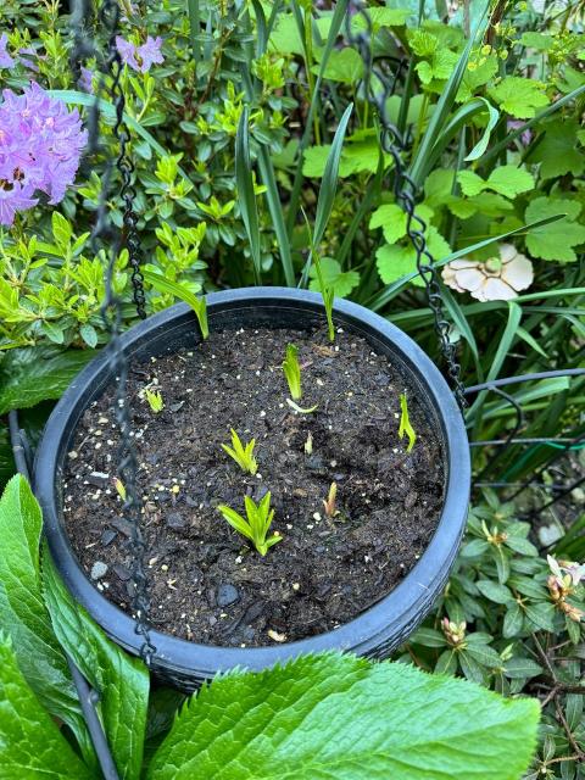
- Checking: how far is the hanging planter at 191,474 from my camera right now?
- 33 inches
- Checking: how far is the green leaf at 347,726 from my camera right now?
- 27 inches
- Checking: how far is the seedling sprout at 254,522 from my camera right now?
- 30 inches
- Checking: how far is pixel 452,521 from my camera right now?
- 30 inches
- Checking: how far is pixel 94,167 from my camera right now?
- 37 inches
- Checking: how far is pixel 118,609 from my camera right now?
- 29 inches
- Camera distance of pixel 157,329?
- 35 inches
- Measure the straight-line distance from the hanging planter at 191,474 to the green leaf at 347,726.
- 9 inches
